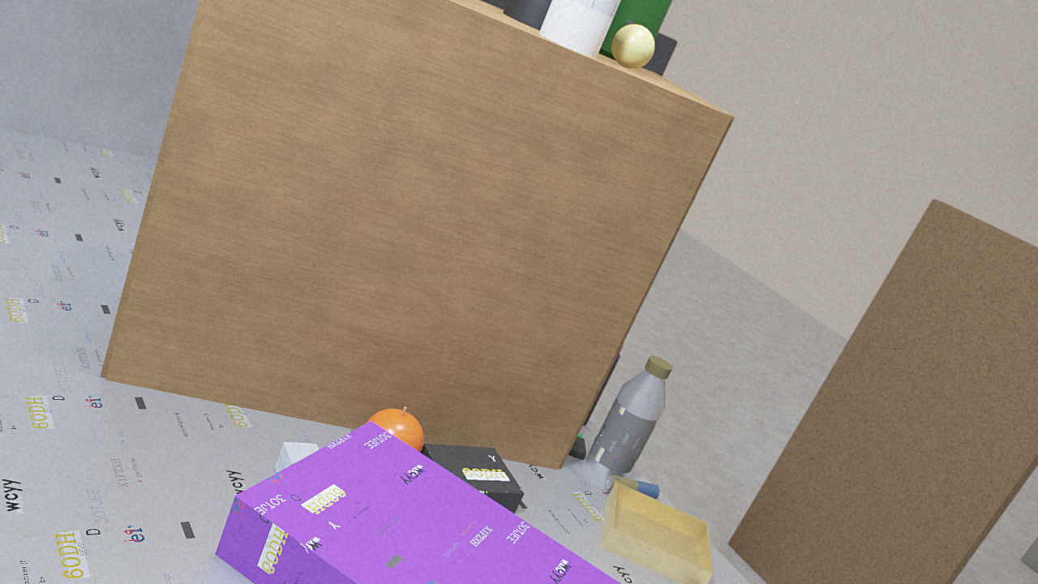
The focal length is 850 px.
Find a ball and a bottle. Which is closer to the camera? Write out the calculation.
Ball: at (632, 46), depth ≈ 85.9 cm
Bottle: at (630, 421), depth ≈ 99.3 cm
Depths: 85.9 < 99.3
Closer: ball
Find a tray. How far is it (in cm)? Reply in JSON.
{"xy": [658, 532], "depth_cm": 95.4}
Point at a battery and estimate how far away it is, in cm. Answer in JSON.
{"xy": [633, 485], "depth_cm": 100.0}
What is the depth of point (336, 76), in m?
0.743
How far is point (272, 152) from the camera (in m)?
0.758
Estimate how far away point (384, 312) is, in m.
0.853
